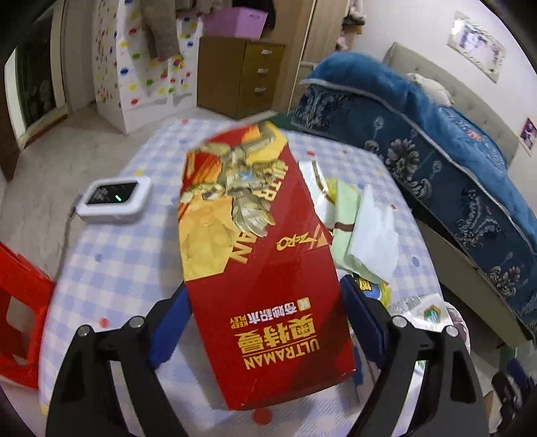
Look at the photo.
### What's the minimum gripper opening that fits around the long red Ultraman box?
About 0.082 metres.

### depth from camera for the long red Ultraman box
About 0.106 metres.

